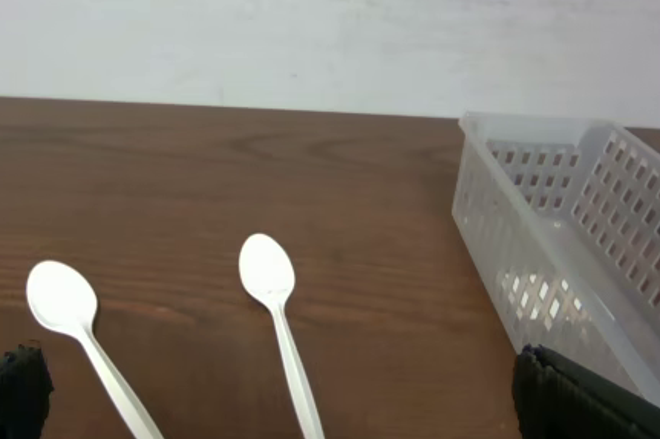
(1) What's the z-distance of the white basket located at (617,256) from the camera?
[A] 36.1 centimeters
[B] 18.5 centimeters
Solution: A
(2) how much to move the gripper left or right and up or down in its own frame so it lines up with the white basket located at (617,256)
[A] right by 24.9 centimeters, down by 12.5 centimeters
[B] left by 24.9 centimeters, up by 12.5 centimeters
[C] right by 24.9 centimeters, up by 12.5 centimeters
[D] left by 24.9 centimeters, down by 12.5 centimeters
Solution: A
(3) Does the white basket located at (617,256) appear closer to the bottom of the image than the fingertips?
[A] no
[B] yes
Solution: A
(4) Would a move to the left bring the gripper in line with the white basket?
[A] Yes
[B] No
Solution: B
